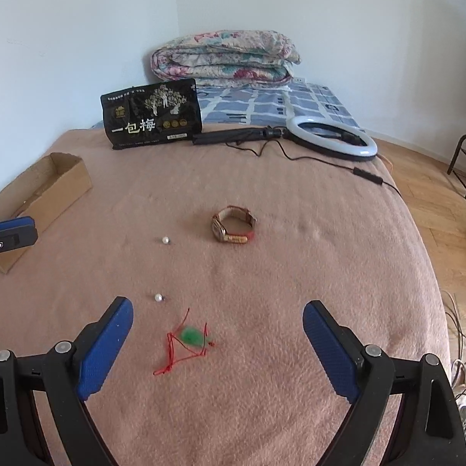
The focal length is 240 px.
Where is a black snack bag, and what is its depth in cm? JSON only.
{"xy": [159, 113], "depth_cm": 49.4}
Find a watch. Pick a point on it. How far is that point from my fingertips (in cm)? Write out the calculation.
Where the fingertips would meet: pixel (217, 298), depth ≈ 12.9 cm
Watch: pixel (236, 212), depth ≈ 32.9 cm
Forward = object depth - fingertip depth = 32.9 - 12.9 = 20.0 cm
Right of the fingertips ≈ 2.8 cm
Down from the fingertips ≈ -6.7 cm
Distance = √(forward² + right² + down²) = √(20.0² + 2.8² + (-6.7)²) = 21.3 cm
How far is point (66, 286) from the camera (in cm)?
26.6
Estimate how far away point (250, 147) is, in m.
0.50
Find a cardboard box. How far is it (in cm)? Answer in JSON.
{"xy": [46, 200], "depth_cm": 32.7}
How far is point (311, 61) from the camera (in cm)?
115.8
